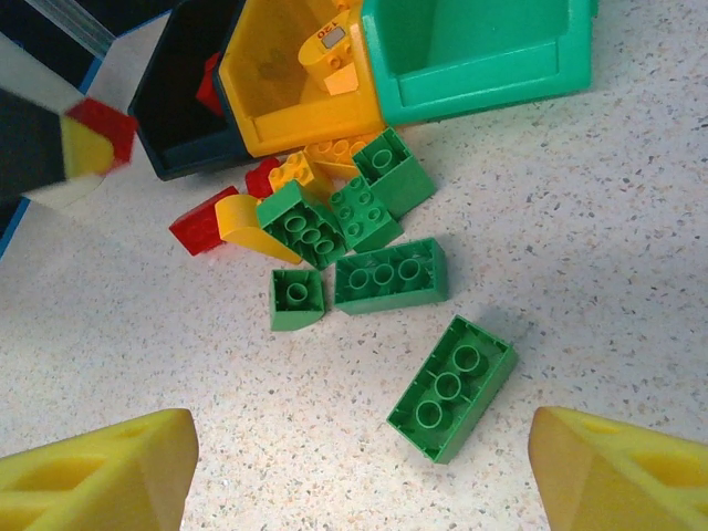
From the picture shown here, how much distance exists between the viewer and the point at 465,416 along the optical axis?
195 millimetres

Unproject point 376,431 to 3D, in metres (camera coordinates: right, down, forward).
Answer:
(0.012, 0.089, 0.237)

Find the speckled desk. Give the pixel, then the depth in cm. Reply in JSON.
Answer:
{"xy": [620, 278], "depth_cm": 20.7}

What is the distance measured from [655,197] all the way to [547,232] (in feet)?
0.171

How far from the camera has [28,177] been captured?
0.220 m

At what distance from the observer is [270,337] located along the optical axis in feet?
0.992

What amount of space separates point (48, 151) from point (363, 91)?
0.601ft

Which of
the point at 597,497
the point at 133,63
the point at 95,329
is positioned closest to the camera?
the point at 597,497

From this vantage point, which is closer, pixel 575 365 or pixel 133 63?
pixel 575 365

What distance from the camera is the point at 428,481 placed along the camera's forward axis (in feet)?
0.701

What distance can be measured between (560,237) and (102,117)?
0.275 m

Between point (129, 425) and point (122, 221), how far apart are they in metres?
0.456

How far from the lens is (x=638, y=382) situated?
0.187 metres

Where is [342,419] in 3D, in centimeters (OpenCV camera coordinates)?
(-0.8, 8.7, 25.0)

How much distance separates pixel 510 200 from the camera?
0.251 m

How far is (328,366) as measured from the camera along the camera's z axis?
0.269 metres

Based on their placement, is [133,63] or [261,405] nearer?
[261,405]

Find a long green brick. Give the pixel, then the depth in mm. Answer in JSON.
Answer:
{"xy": [453, 387], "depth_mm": 218}

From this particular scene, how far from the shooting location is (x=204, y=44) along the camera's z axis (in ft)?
1.465
